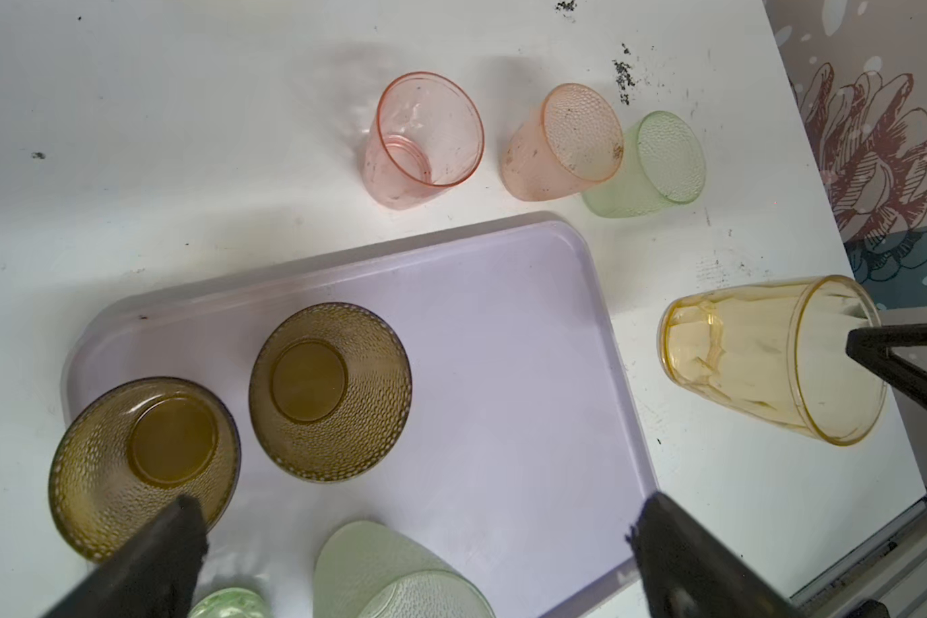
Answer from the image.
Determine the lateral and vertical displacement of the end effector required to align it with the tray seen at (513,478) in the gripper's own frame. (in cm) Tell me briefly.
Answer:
Go 7.2 centimeters to the right and 20.4 centimeters down.
